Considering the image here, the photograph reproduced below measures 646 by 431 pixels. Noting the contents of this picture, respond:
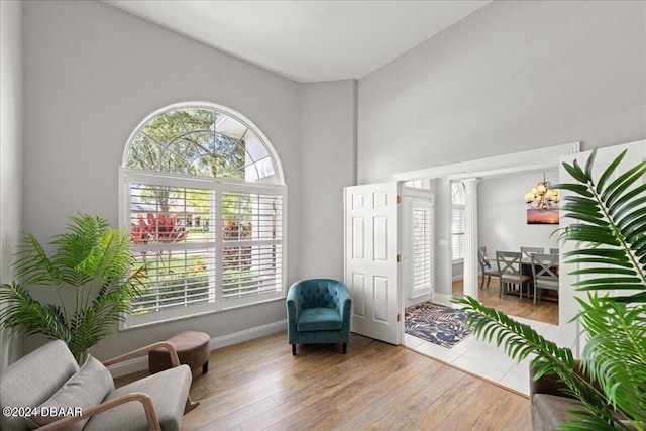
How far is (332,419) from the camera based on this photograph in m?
2.15

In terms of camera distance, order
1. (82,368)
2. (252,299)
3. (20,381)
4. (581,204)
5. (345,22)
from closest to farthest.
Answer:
(581,204)
(20,381)
(82,368)
(345,22)
(252,299)

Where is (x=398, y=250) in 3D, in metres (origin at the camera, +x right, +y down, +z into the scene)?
(0.96, 0.45, 3.45)

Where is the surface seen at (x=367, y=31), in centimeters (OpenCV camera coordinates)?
(52, -212, 314)

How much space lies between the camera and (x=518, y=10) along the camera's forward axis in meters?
2.55

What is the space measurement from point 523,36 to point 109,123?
410cm

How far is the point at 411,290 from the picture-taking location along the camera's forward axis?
4.95 metres

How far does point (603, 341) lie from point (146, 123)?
12.8 ft

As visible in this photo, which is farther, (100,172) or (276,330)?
(276,330)

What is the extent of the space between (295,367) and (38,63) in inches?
149

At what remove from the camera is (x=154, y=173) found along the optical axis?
9.82 ft

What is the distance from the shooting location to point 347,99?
4.07m

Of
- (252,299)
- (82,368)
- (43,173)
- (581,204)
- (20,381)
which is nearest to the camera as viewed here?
(581,204)

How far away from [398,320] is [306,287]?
1.27 m

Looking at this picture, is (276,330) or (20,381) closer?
(20,381)

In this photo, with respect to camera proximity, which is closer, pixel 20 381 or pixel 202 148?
pixel 20 381

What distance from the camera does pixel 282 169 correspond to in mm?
4043

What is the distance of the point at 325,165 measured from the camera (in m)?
4.11

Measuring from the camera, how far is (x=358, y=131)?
407 centimetres

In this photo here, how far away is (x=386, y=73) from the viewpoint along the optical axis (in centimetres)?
375

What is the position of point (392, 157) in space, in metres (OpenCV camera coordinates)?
(0.93, -0.77, 3.65)

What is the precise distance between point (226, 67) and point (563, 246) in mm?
4122

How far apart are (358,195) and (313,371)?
2249 mm
